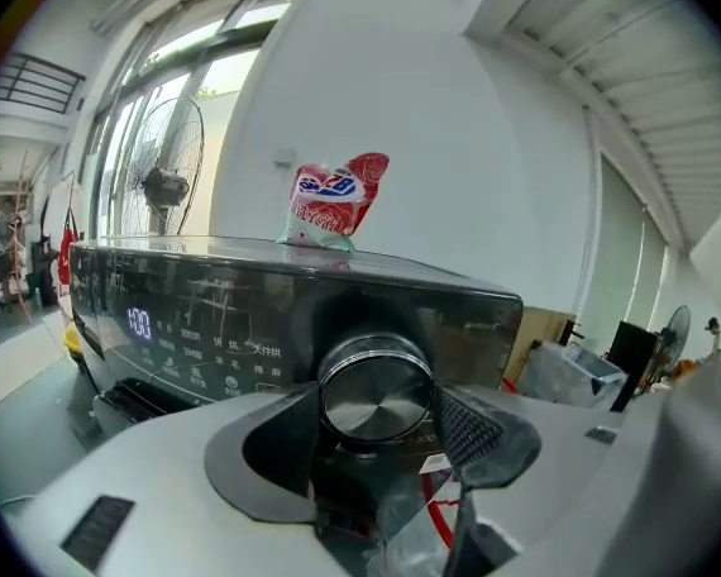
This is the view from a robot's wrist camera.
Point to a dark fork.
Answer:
I can't find the dark fork in this picture.
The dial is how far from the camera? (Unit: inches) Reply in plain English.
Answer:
The dial sits 4.0 inches from the camera.
